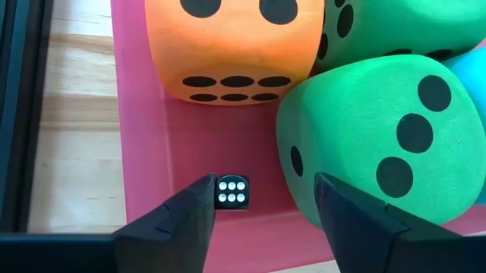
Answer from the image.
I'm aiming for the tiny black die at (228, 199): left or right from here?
left

